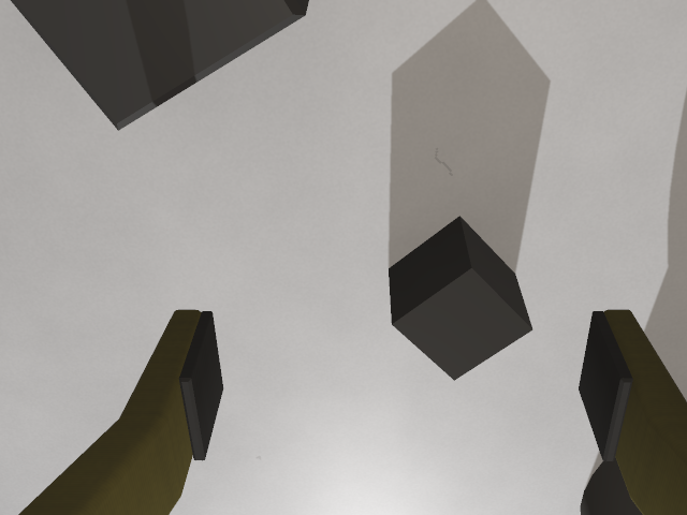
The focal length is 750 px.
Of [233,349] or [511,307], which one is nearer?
[511,307]

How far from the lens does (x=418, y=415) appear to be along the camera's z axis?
20.9 centimetres

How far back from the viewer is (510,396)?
8.07 inches

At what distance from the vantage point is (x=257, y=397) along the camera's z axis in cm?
20.7

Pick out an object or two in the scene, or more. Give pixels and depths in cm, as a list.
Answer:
- block [456, 299]: 16.0 cm

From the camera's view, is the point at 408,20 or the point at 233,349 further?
the point at 233,349

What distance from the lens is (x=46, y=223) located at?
17.8 centimetres

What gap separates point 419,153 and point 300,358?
6.6cm

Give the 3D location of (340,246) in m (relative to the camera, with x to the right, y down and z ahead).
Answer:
(-0.001, -0.003, 0.180)

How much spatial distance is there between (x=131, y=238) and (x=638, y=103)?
0.390 feet

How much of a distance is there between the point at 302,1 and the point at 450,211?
68mm

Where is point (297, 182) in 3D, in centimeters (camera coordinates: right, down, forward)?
(-1.0, -1.7, 17.1)

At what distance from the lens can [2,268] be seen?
0.18 metres

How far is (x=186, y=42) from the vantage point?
0.397ft

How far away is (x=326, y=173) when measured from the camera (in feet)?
0.56

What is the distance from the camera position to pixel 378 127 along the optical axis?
0.16m

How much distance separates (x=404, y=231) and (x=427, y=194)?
11 millimetres
